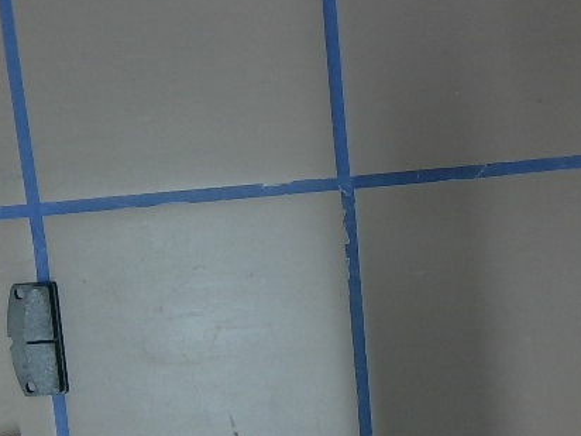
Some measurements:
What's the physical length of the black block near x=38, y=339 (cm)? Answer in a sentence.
The estimate for the length of the black block near x=38, y=339 is 9.0 centimeters.
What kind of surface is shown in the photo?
A flat grey surface with blue lines
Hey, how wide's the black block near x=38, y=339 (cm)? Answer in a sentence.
The real-world width of the black block near x=38, y=339 is close to 4.1 centimeters.
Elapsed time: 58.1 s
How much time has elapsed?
The elapsed time is 58.1 s.
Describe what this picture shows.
A dark grey, brake-pad-like object lies at the left on a plain grey surface marked with a grid of blue lines.
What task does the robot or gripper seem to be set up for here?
Possibly picking up an object
